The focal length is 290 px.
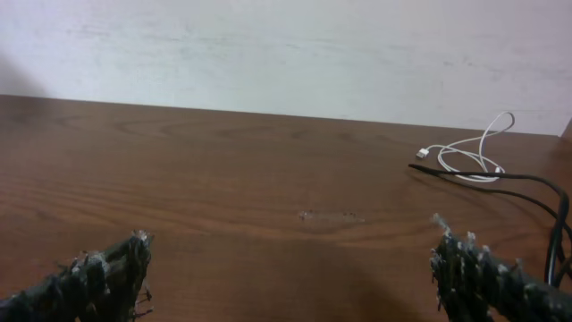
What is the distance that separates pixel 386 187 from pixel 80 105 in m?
0.628

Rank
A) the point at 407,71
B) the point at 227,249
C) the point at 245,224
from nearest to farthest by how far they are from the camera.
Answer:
the point at 227,249, the point at 245,224, the point at 407,71

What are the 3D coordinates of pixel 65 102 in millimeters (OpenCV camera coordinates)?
(-469, -123, 620)

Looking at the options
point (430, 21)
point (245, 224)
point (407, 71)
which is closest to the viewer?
point (245, 224)

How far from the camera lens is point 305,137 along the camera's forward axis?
1.769 feet

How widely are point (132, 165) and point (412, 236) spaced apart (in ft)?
1.303

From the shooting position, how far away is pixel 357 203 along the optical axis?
38.4 cm

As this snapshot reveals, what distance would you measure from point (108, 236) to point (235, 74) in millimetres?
383

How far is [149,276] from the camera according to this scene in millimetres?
277

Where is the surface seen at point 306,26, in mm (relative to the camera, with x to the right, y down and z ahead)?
(42, -244, 531)

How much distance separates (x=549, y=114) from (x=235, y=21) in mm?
653

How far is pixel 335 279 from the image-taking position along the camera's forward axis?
28.5cm

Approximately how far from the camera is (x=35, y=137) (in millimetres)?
487

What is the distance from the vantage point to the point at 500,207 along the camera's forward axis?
0.392m

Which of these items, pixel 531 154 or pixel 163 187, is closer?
pixel 163 187

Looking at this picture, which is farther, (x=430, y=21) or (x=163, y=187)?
(x=430, y=21)

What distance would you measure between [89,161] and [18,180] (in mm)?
84

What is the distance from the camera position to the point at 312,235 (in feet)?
1.089

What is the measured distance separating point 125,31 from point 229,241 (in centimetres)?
47.7

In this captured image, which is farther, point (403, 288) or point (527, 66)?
point (527, 66)

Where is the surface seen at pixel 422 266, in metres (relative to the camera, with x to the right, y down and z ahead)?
(0.145, 0.112, 0.302)

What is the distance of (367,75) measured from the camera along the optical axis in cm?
56.9

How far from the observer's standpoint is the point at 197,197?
37.8cm
